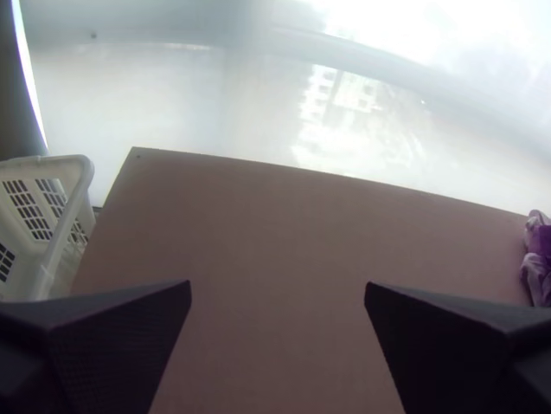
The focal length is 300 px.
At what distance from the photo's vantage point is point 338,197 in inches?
20.77

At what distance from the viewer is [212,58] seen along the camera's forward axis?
0.547 meters

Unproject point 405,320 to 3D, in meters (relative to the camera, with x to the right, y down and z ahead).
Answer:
(0.039, 0.034, 0.079)

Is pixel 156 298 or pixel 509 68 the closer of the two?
pixel 156 298

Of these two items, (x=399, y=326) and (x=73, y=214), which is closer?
(x=399, y=326)

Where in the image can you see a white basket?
(65, 261)

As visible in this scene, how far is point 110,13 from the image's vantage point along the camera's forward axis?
1.444 ft

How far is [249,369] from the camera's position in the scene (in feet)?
1.049

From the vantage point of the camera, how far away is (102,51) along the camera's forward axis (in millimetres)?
501

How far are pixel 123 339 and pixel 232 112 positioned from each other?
632 millimetres

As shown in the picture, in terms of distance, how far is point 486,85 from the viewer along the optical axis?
55.6 cm

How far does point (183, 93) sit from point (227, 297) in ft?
1.486

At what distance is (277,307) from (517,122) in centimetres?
81.4

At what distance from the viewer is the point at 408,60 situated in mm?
542

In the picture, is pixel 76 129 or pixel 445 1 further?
pixel 76 129

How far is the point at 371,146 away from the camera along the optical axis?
0.702 metres

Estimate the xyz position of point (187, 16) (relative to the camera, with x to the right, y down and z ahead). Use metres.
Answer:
(-0.170, -0.369, 0.473)

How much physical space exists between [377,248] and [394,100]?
0.357 m
